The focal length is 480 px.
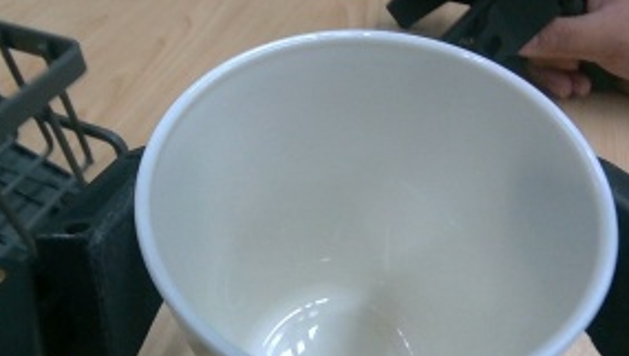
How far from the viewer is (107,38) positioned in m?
0.33

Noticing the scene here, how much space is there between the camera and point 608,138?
0.28 meters

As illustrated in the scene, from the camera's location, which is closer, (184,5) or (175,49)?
(175,49)

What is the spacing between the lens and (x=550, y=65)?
0.957 feet

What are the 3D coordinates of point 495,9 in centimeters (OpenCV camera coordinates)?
(9.2, -8.6, 24.0)

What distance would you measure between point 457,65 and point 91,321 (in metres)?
0.07

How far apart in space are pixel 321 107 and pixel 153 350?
14.4 cm

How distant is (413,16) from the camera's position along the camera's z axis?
13.58 inches

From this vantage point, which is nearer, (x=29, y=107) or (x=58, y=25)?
(x=29, y=107)

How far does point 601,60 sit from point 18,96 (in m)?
0.29

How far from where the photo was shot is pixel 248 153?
0.09m

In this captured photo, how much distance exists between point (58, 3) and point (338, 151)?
359 mm

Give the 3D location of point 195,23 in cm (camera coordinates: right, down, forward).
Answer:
(-8.8, -11.5, 35.0)

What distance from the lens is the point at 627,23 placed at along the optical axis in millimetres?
254

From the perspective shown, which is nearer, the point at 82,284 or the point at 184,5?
the point at 82,284

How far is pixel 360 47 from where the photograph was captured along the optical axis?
0.284 ft

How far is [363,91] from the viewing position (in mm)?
91

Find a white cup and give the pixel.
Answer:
[374, 224]
